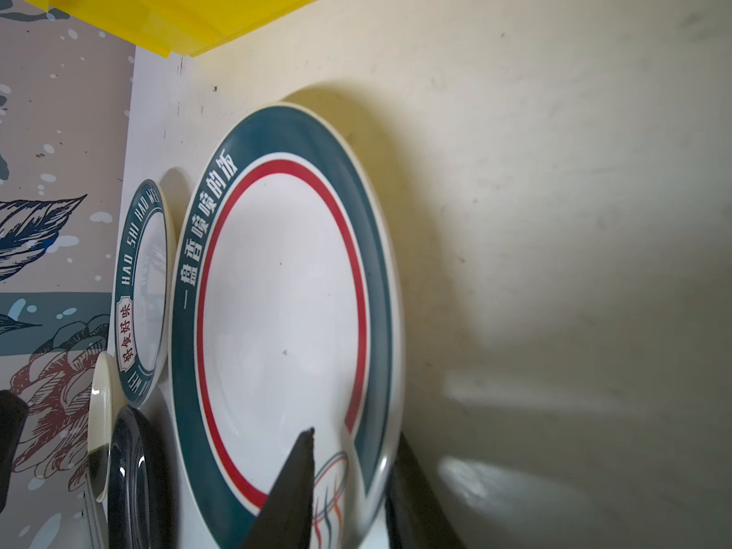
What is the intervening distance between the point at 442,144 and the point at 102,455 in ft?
1.645

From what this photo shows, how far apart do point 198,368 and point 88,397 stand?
0.489m

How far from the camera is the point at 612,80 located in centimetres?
6.5

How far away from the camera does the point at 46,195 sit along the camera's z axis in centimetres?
41.9

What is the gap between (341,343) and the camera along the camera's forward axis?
0.104m

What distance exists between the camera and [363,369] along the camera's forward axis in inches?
3.75

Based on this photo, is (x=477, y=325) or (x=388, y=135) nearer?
(x=477, y=325)

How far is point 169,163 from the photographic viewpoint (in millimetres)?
276

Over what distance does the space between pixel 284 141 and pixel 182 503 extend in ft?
0.774

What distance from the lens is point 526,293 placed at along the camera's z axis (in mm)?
75

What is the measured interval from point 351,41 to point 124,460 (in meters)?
0.356

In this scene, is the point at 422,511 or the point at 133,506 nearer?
the point at 422,511

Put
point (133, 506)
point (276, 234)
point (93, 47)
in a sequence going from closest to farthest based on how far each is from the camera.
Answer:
point (276, 234) → point (133, 506) → point (93, 47)

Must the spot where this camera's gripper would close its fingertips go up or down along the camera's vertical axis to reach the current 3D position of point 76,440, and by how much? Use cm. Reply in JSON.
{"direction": "down", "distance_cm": 20.3}

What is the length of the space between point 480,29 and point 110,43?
62.3 cm

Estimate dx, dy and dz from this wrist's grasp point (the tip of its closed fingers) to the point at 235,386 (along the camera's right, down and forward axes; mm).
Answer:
(-61, 5, 60)

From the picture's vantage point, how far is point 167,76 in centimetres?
29.9

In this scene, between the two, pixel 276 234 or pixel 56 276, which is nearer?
pixel 276 234

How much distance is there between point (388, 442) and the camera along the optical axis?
0.075 m

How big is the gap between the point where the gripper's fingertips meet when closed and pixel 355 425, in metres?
0.006

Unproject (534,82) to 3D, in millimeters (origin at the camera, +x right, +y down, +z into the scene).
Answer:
(39, -42, 74)

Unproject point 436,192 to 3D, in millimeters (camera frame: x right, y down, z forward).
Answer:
(20, -22, 89)

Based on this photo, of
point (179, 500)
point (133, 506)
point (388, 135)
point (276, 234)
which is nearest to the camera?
point (388, 135)

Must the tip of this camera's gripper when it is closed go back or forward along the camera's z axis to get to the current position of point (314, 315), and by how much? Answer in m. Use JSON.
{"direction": "forward", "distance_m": 0.019}

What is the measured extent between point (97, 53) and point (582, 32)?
642 mm

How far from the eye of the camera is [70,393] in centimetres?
46.8

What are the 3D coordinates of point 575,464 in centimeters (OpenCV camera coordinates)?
(4.4, 3.8, 6.8)
